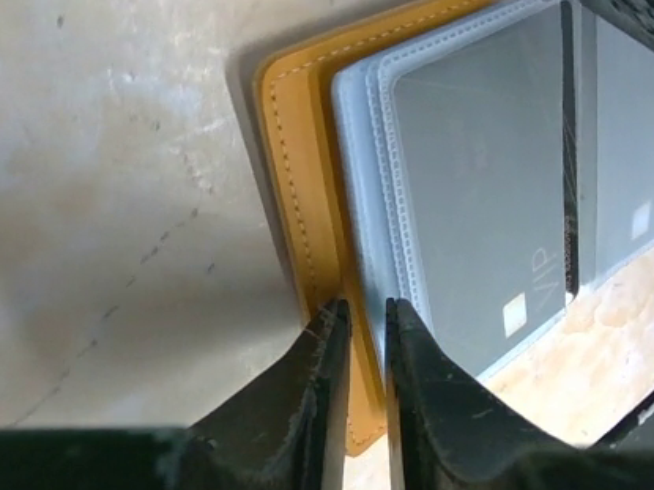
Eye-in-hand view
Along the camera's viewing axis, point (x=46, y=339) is 11.9 cm out.
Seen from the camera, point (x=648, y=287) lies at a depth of 24.7 cm.
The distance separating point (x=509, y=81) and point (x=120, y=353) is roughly 10.1 cm.
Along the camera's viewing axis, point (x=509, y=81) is 15.3 cm out.
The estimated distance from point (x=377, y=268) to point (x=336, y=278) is 0.9 cm.
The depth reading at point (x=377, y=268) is 14.8 cm.
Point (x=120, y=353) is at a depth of 12.8 cm.
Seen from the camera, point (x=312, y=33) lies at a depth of 12.8 cm.
